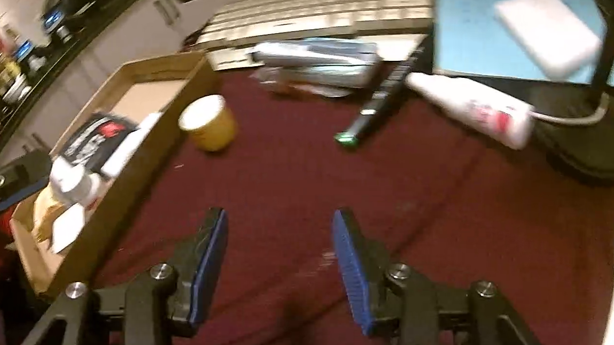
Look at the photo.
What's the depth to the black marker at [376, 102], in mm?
Roughly 208 millimeters from the viewpoint.
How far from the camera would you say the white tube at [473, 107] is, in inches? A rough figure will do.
Looks like 6 inches.
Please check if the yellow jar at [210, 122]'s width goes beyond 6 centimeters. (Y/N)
N
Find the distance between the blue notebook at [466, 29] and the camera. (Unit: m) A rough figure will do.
Its depth is about 0.19 meters.
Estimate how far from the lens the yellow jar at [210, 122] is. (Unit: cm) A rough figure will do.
It's roughly 24 centimeters from the lens.
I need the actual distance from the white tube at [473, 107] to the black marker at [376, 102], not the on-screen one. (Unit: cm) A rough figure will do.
Roughly 7 centimeters in a straight line.
